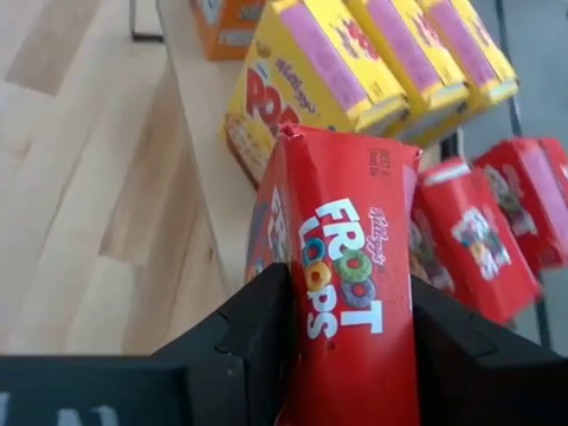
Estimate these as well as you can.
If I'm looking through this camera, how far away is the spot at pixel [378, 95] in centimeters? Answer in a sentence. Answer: The spot at pixel [378, 95] has a depth from the camera of 17.0cm.
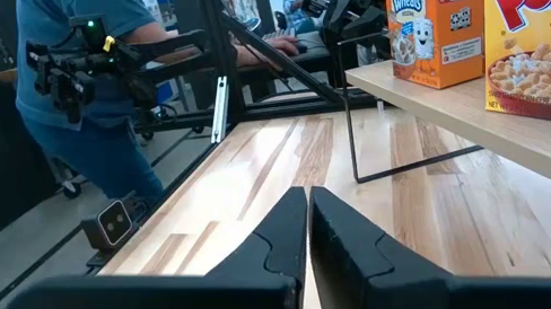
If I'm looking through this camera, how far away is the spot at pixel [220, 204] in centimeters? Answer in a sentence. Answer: The spot at pixel [220, 204] has a depth from the camera of 51.5cm.
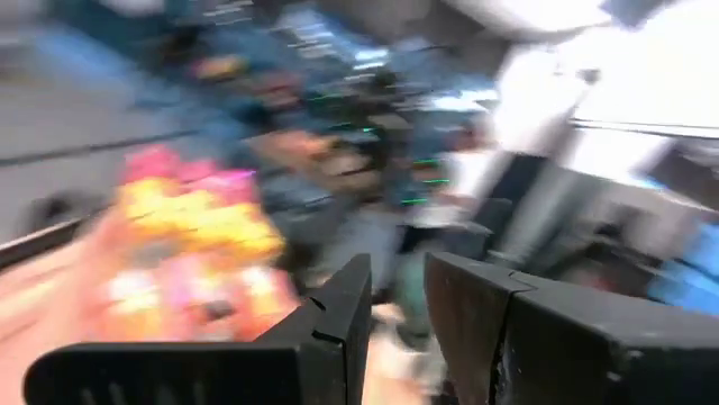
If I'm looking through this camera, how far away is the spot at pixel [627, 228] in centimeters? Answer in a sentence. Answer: The spot at pixel [627, 228] has a depth from the camera of 240.0cm.
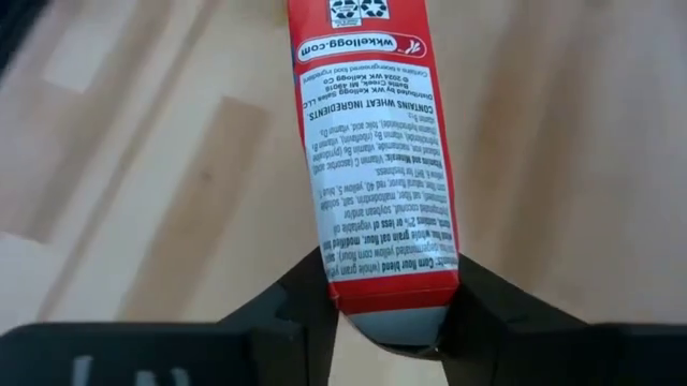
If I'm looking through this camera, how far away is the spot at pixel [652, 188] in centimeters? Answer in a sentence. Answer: The spot at pixel [652, 188] has a depth from the camera of 25.5cm.
